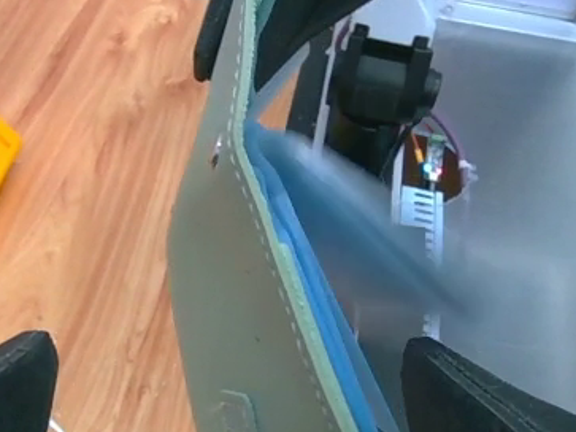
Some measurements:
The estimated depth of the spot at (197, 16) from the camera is 80 centimetres.
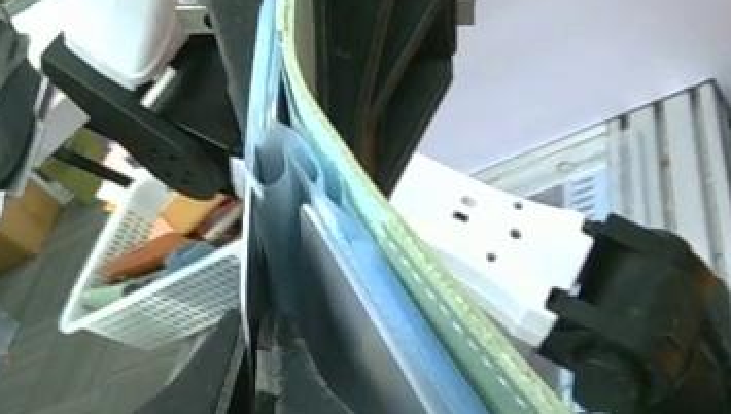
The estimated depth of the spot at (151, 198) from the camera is 109 centimetres.
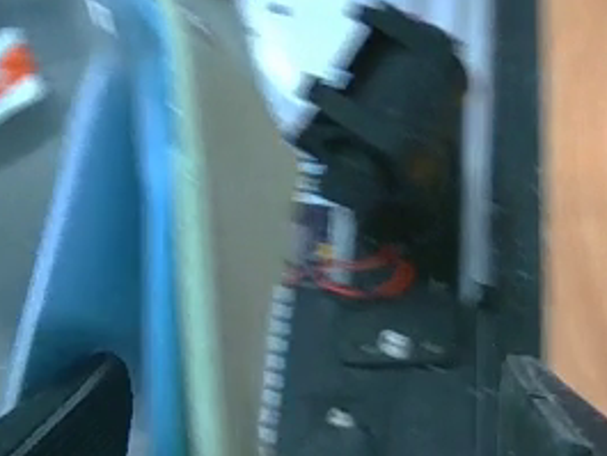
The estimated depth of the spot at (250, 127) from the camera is 14 centimetres.
